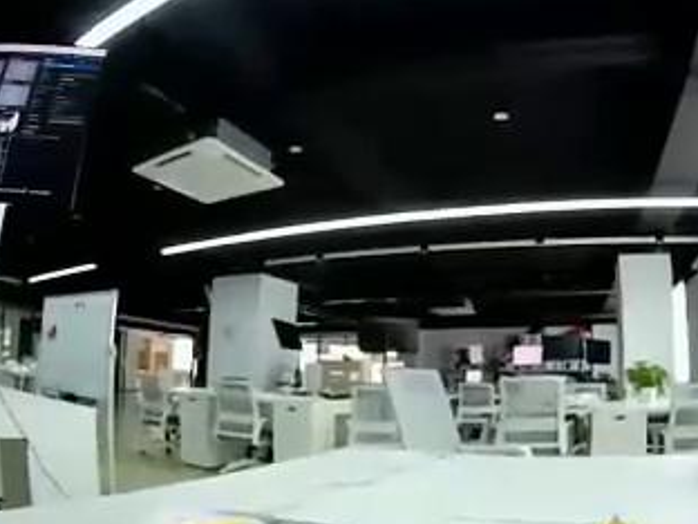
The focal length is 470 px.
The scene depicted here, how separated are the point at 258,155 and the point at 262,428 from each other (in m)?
2.409

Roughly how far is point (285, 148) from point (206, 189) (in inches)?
29.70

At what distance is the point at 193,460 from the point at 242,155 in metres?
2.937

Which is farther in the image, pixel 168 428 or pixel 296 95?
pixel 168 428

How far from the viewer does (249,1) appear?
7.746 feet

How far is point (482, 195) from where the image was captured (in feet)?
15.180

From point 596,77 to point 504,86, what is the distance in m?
0.641

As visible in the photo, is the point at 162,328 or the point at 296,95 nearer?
the point at 296,95

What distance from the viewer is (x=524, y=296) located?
5.837 m

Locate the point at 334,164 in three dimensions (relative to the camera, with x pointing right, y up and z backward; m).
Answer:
(-0.143, 0.883, -4.215)

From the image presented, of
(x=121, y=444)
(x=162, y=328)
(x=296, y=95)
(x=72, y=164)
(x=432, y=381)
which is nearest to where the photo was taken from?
(x=72, y=164)

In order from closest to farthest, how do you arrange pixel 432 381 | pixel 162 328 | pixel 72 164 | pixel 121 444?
pixel 72 164 → pixel 432 381 → pixel 121 444 → pixel 162 328

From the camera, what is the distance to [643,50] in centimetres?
230.5

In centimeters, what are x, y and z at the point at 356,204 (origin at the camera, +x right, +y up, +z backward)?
(7.7, 61.4, -504.3)

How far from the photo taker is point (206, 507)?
0.618 meters

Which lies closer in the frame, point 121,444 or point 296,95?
point 296,95

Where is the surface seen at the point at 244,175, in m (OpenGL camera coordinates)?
(-0.855, 0.712, -3.757)

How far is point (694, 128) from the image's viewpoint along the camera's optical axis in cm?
281.5

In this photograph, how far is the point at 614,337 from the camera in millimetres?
5597

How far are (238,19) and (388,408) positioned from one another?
309.6cm

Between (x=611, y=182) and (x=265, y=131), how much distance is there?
3.215m

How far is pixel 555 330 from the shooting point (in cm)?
594.1

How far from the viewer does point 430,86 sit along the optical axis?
308.2 centimetres
